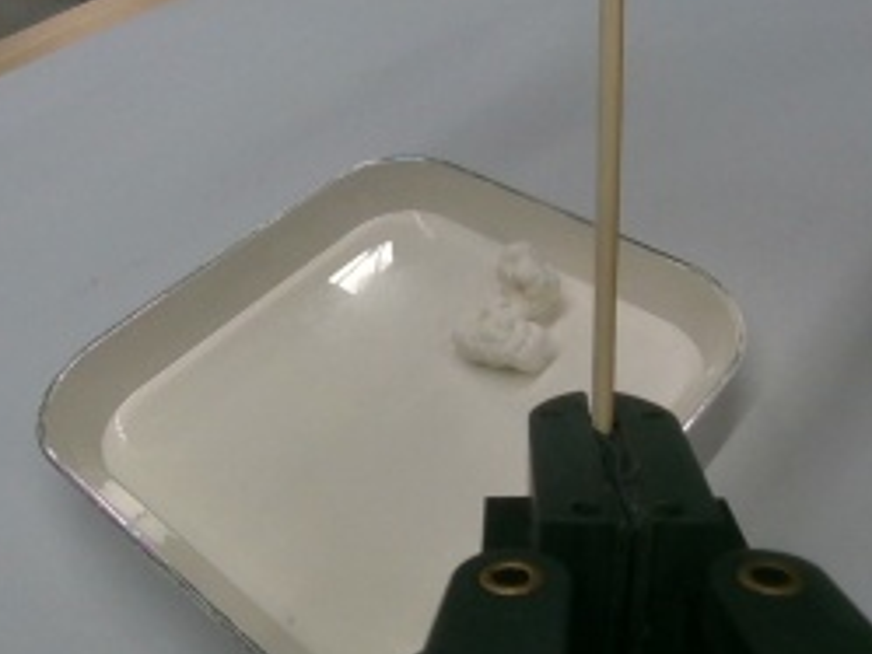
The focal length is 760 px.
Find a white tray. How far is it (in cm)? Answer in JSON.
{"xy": [211, 337], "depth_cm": 23.3}
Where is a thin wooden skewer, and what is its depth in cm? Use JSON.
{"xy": [611, 204], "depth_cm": 10.9}
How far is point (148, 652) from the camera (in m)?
0.173
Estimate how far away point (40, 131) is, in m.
0.323
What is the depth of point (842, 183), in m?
0.264
